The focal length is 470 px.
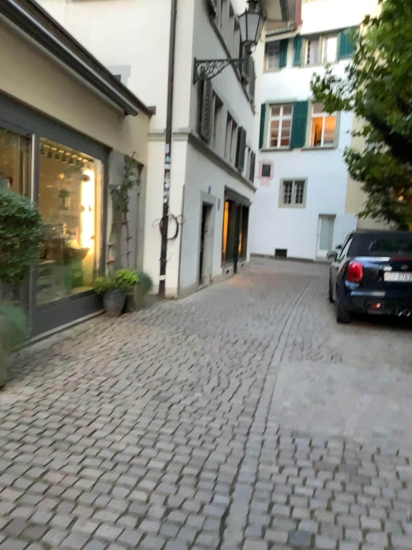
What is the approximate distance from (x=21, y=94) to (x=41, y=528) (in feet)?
12.1

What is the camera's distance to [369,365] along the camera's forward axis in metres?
4.53

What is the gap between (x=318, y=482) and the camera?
2.45 metres

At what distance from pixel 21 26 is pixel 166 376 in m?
3.22

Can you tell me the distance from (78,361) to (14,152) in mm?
2043

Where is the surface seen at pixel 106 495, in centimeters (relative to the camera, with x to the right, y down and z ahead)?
(-46, 103, 221)

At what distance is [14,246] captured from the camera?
3.51 meters

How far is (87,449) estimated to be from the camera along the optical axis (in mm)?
2628

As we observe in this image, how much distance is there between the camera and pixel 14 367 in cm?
386

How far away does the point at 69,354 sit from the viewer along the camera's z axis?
4.39 meters

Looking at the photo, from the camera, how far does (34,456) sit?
2.53 m

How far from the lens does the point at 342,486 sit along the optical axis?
2413 mm

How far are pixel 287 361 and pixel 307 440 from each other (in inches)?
67.6

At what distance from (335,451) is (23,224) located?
263 cm

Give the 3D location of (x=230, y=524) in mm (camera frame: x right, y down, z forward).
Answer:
(107, 1093, 2080)

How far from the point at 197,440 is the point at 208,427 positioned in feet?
0.68

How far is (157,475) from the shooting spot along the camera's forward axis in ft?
7.95

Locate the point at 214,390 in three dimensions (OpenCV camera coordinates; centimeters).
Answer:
(7, 91, 374)
